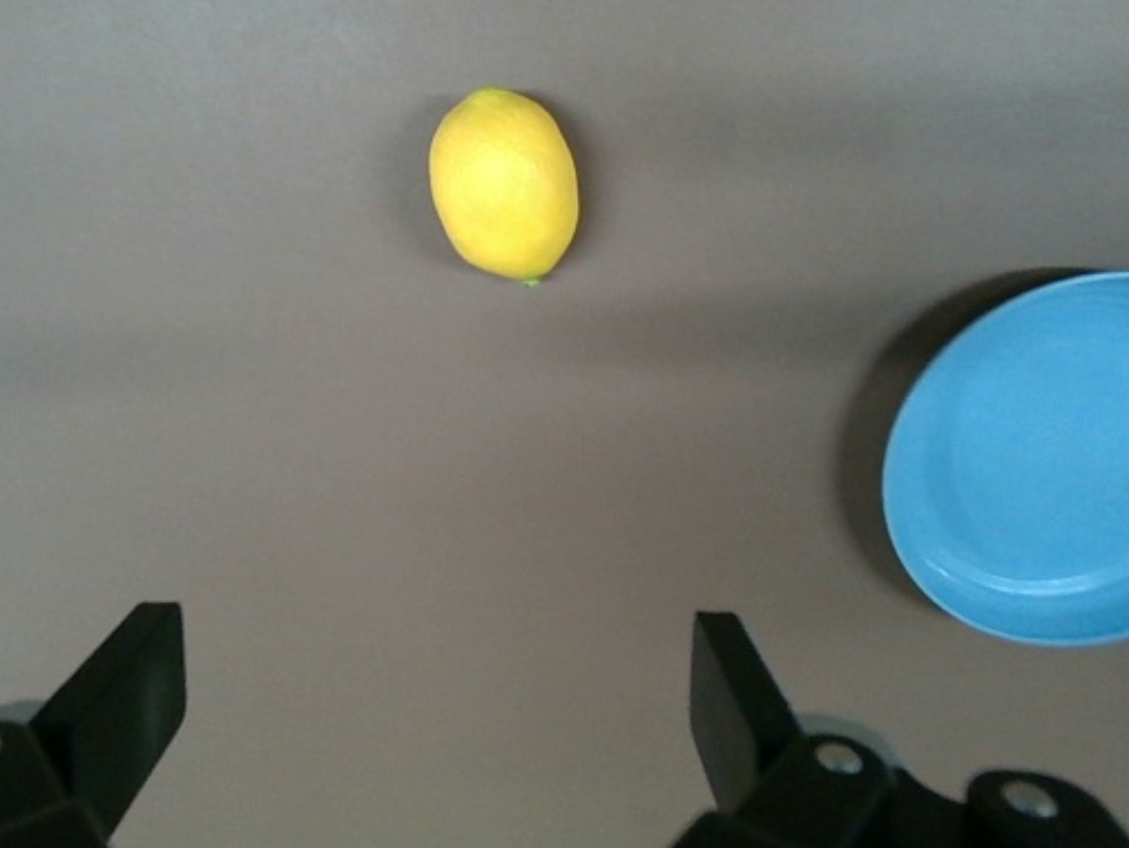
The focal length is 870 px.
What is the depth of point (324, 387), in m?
0.46
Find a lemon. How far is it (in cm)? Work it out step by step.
Pixel: (498, 161)
Endpoints: (503, 90), (503, 275)
Apparent size = 275 - 90 = 185 px
Physical size ≈ 8.1 cm
Distance = focal length * physical size / apparent size = 870 * 8.1 / 185 = 38.1 cm
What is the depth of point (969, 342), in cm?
42.2
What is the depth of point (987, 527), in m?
0.45
